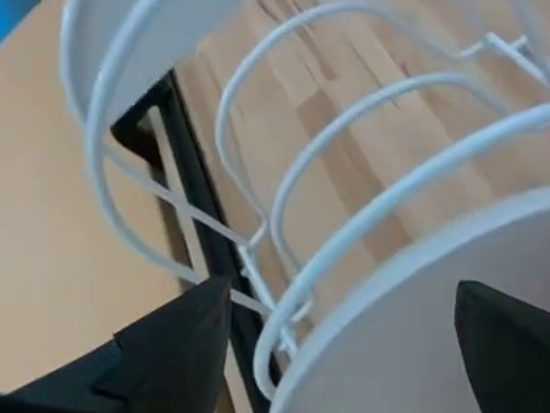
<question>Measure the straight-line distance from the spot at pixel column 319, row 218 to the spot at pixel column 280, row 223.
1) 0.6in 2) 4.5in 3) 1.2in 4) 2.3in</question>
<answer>3</answer>
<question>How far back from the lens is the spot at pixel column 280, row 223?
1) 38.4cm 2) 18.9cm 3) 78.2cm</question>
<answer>1</answer>
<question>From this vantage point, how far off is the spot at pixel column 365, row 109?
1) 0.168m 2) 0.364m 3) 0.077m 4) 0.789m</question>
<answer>2</answer>
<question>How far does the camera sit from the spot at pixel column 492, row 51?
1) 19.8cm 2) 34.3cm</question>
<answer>2</answer>
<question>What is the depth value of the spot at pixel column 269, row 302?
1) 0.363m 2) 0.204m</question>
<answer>1</answer>
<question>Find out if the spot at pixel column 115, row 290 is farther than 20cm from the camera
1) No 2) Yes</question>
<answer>2</answer>
